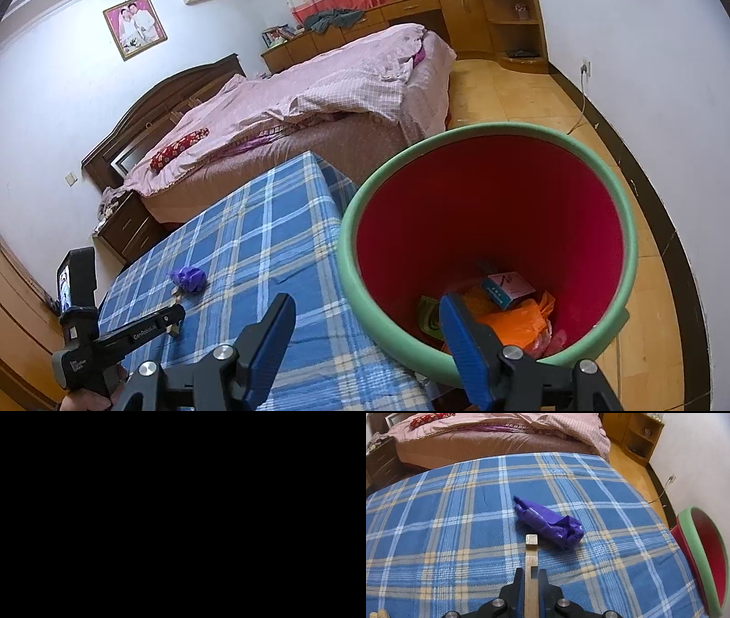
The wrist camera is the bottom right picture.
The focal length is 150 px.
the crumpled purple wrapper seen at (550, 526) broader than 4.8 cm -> no
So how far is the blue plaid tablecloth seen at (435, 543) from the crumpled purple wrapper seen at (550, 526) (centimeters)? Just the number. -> 12.2
